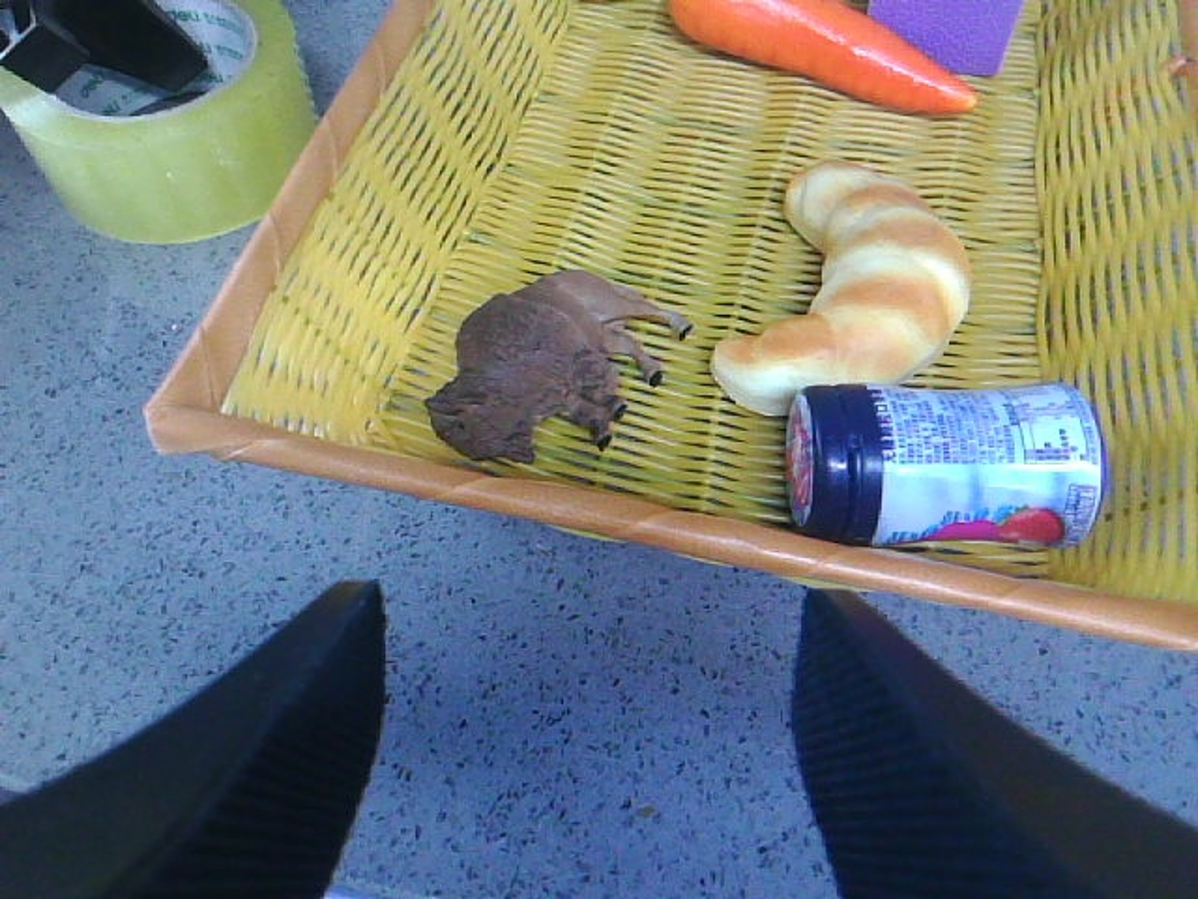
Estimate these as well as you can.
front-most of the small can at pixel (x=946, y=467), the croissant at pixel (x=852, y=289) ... the small can
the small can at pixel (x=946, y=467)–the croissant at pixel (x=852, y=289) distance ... 7.4 cm
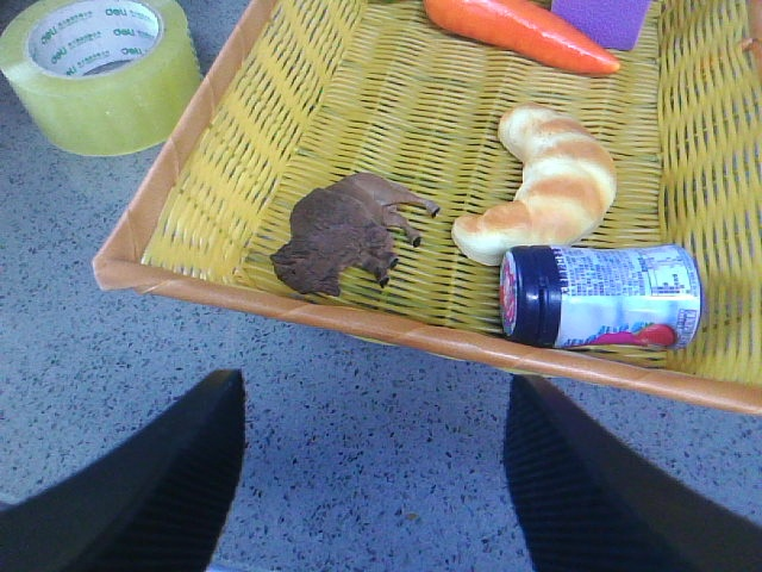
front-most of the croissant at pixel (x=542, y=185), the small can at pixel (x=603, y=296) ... the small can
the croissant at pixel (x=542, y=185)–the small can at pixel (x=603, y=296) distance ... 7.3 cm
